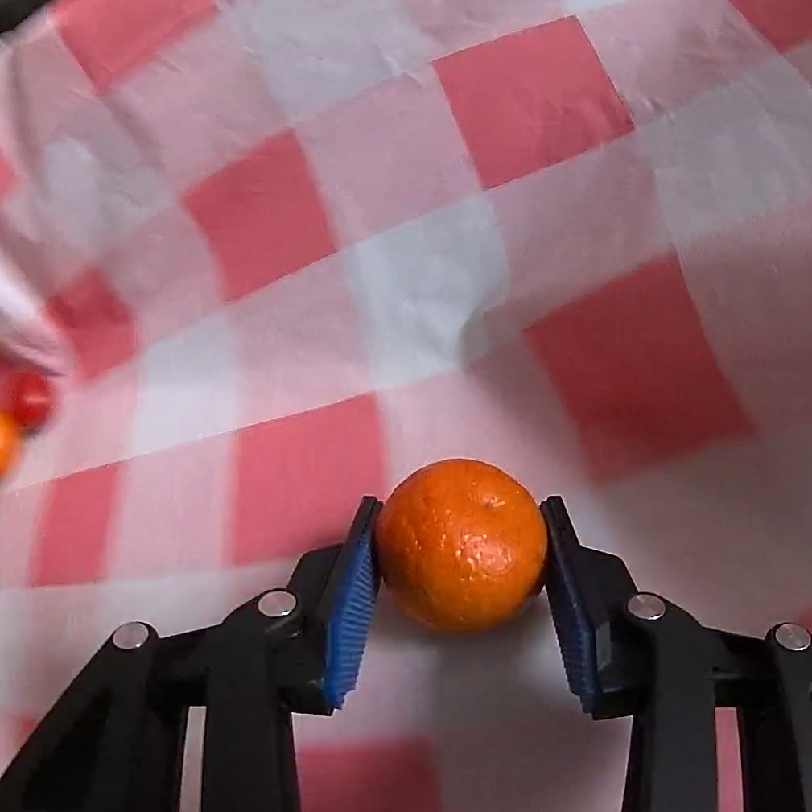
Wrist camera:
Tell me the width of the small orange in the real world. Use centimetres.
3.7 cm
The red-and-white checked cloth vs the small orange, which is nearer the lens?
the small orange
